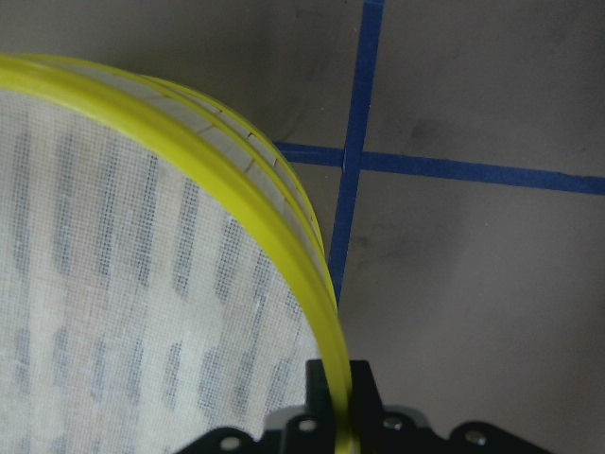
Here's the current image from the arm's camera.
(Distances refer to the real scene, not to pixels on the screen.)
1. Work out how far the spot at <520, 72> is from the spot at <159, 20>.
Best guess: 0.183 metres.
2. Is it more than 0.1 metres from the camera to the spot at <573, 160>?
Yes.
3. Could you check if the spot at <159, 20> is closer to the camera than 0.4 metres?
Yes.
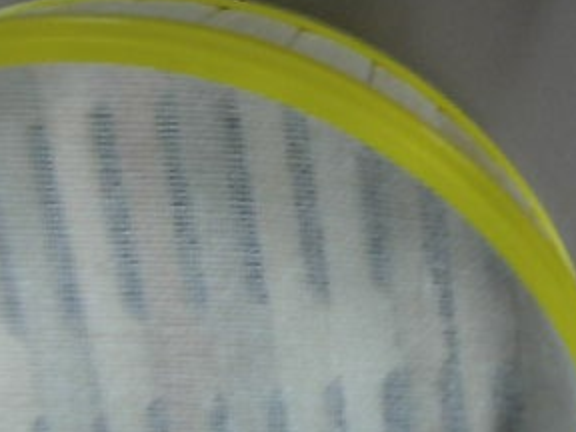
4. Work out how far the spot at <141, 381> is from the spot at <119, 265>.
Best guess: 0.030 metres.
5. Is it more than 0.09 metres from the camera to the spot at <145, 23>?
Yes.
6. Could you check if the spot at <21, 327> is closer to the camera than 0.1 metres?
No.
